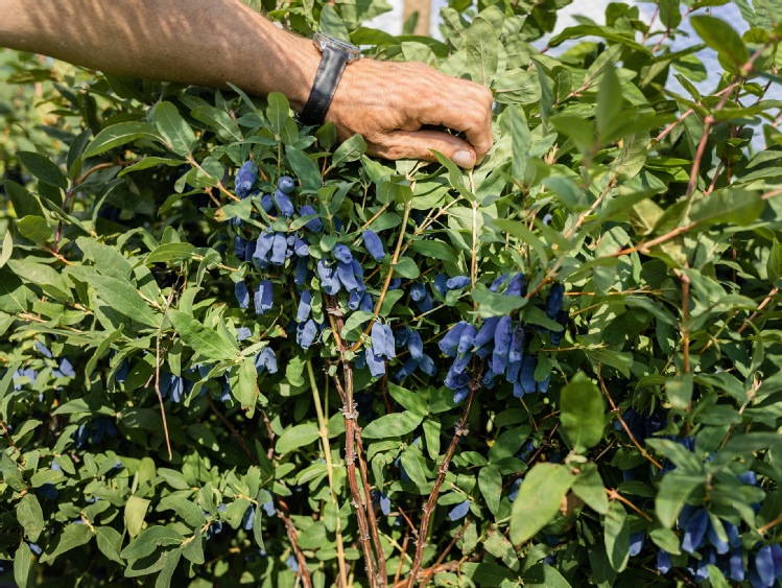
### I'm curious how wide the brown stem at (622, 420) is. (in mm)
About 3 millimeters

### How wide is the green leaf at (539, 499) from the gripper's point of view, in mm?
About 24 millimeters

### Judging by the image, how wide do you think the cluster of blue berries at (497, 346) is, in mm?
About 66 millimeters

### length the cluster of blue berries at (497, 346) please
(in mm)
About 94 millimeters

### Which one is farther, camera-wise: the wristwatch or the green leaf at (539, 499)?
The wristwatch

### Actual length of the green leaf at (539, 499), please. (in mm)
About 48 millimeters

